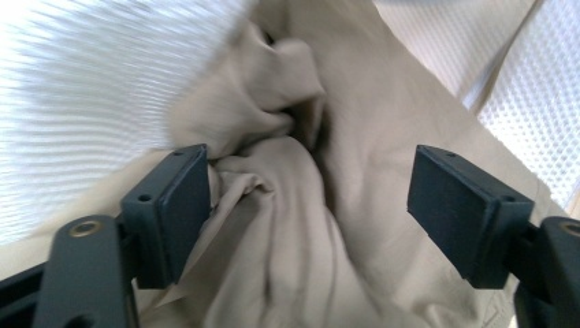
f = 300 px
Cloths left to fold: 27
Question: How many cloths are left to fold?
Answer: There are 27 cloths left to fold.

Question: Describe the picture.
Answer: A robot gripper's dark fingers are positioned over a crumpled beige cloth lying on a white textured surface.

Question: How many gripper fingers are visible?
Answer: Two

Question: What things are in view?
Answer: A beige cloth, white textured material and a dark gripper.

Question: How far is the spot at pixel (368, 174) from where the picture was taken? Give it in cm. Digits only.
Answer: 17.4

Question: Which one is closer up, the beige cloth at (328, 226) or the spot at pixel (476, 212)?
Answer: spot at pixel (476, 212)

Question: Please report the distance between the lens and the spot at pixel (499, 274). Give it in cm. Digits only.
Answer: 7.4

